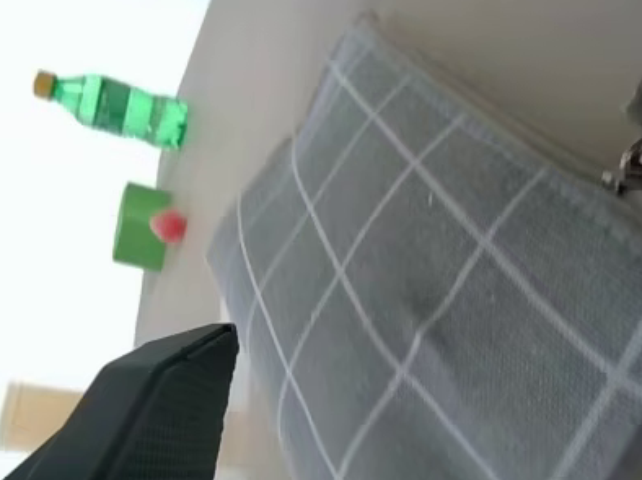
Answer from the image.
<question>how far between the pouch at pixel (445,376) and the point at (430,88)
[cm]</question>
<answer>8</answer>
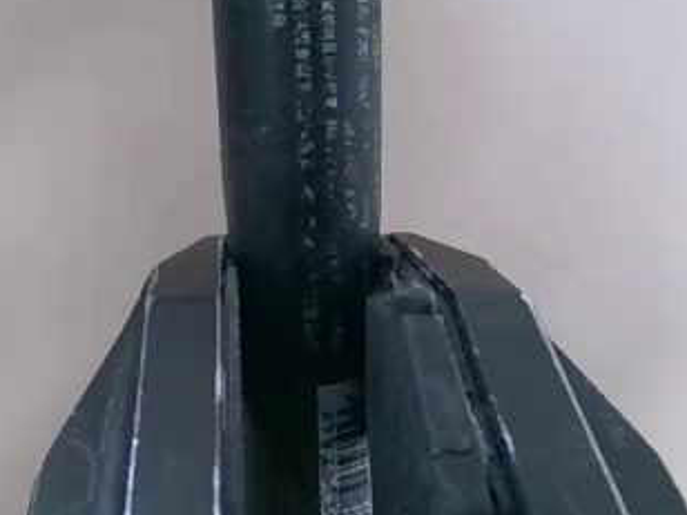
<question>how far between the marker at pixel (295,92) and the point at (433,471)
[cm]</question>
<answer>4</answer>
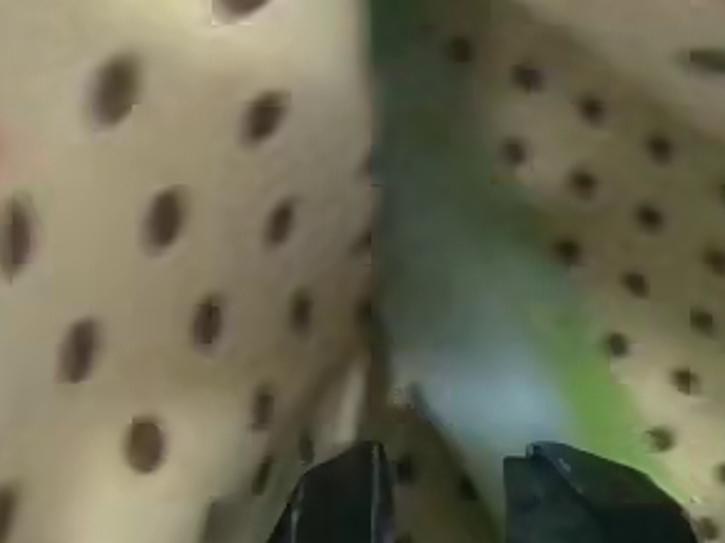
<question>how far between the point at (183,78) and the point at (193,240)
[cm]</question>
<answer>1</answer>
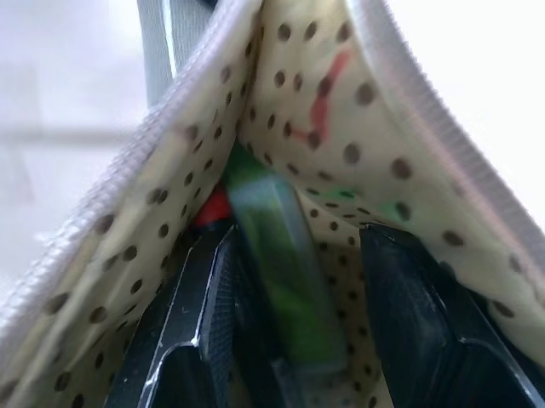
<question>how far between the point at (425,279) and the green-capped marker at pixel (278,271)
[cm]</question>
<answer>5</answer>
